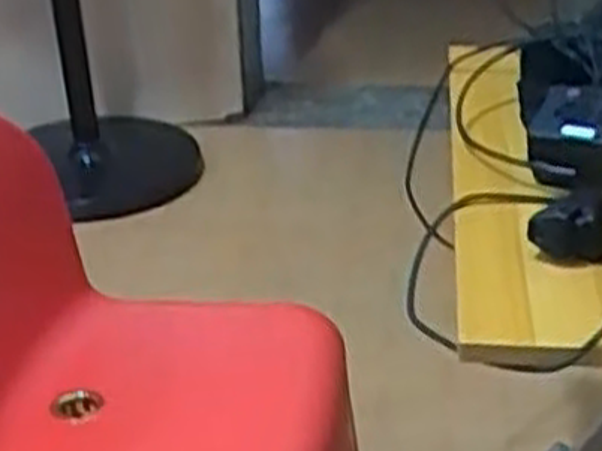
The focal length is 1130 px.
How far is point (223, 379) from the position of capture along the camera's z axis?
1.03 metres

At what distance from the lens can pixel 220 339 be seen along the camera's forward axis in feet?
3.45

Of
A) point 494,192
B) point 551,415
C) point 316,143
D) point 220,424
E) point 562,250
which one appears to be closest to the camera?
point 562,250

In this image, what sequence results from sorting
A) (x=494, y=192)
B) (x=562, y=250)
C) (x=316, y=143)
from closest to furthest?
(x=562, y=250) → (x=494, y=192) → (x=316, y=143)

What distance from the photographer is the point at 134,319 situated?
110.5 cm

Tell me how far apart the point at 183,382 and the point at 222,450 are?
72 mm

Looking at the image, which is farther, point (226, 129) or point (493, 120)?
point (226, 129)

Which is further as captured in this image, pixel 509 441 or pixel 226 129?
pixel 226 129

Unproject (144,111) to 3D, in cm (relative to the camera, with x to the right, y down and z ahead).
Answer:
(-36.0, -26.2, 266.0)

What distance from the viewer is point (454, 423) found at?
1545 millimetres

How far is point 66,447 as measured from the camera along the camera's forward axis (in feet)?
3.32

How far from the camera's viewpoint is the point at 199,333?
1.07m

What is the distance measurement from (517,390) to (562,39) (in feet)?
2.05

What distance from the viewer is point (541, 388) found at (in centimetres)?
151.0

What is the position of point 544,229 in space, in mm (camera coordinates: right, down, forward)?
(172, 3, 791)

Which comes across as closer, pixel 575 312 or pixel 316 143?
pixel 575 312

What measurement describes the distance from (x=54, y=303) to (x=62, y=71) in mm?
1618

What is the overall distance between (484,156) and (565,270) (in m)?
0.17

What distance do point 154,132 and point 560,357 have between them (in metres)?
1.85

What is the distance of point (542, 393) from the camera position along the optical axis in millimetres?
1501

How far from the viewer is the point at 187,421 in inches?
39.61

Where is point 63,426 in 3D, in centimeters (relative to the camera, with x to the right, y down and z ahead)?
(-21.0, 17.8, 101.3)
